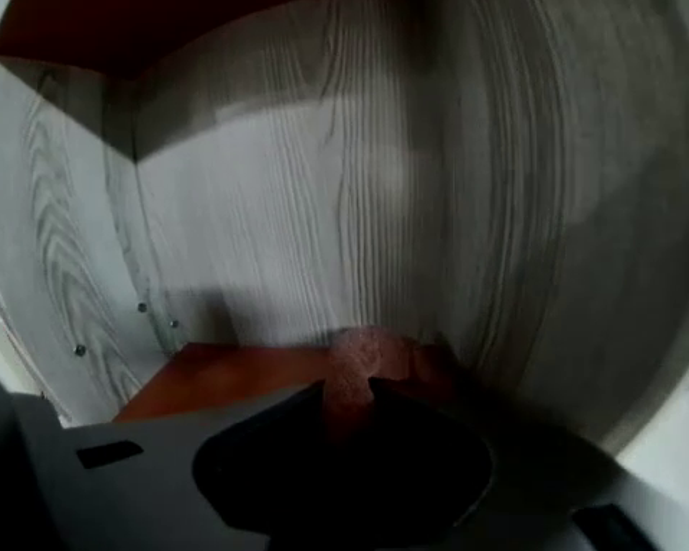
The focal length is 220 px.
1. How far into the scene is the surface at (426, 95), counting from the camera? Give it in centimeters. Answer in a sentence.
The surface at (426, 95) sits 10.5 cm from the camera.
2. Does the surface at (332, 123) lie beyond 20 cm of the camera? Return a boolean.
False
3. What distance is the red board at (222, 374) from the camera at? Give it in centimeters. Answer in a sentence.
The red board at (222, 374) lies at roughly 14.0 cm from the camera.
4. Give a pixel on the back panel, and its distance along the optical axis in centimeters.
(279, 203), 14.0 cm
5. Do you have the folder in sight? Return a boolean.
False
